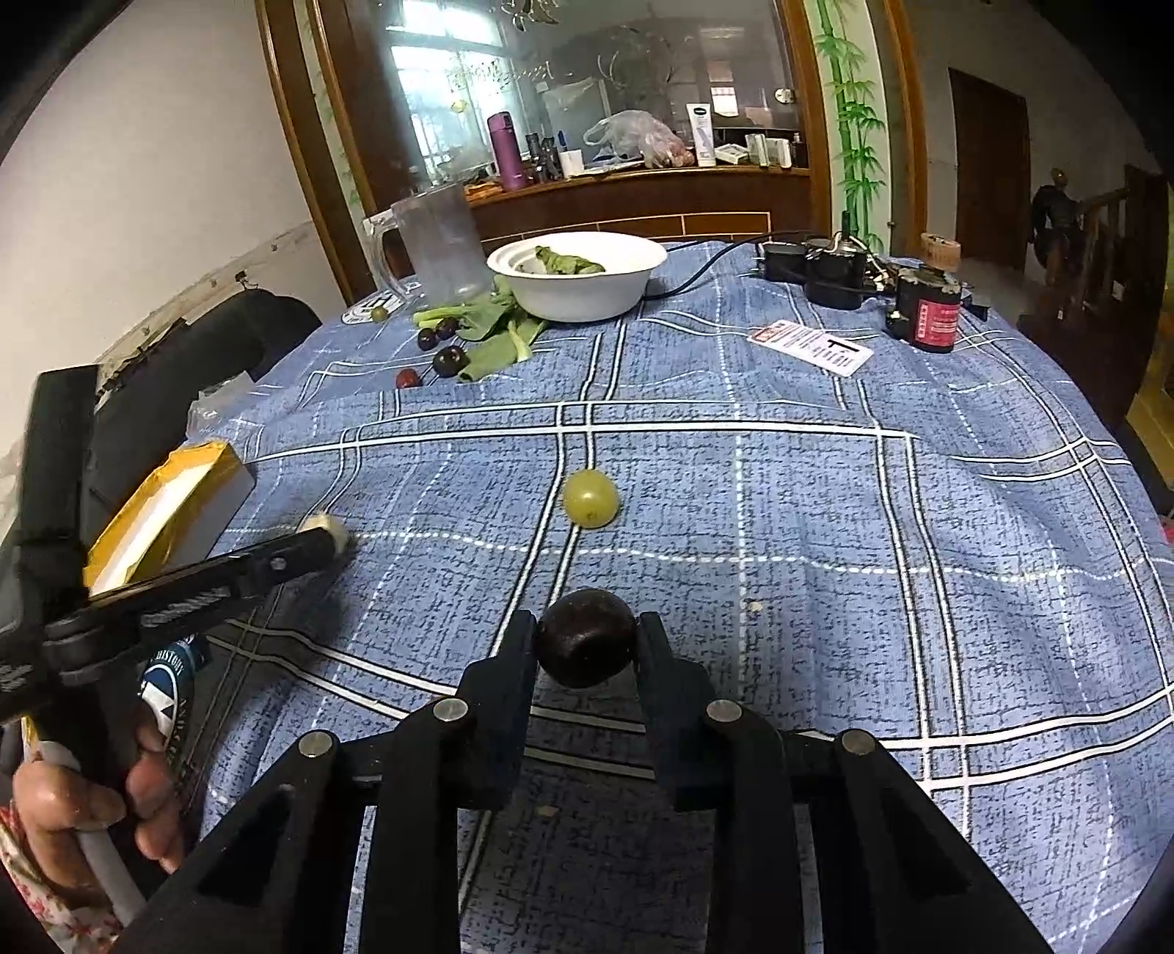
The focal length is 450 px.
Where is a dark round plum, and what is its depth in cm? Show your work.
Location: (585, 635)
Endpoints: (560, 598), (610, 677)
Size in the image = √((610 - 560)² + (677 - 598)²) = 93 px
Physical size ≈ 2.4 cm
Distance from the camera = focal length × physical size / size in the image = 450 × 2.4 / 93 = 11.6 cm
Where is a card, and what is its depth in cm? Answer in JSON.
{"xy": [811, 347], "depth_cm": 27.5}
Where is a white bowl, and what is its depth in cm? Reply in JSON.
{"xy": [580, 276], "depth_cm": 29.6}
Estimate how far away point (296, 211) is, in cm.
117.6
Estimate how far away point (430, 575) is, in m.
0.192
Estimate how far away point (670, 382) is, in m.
0.262
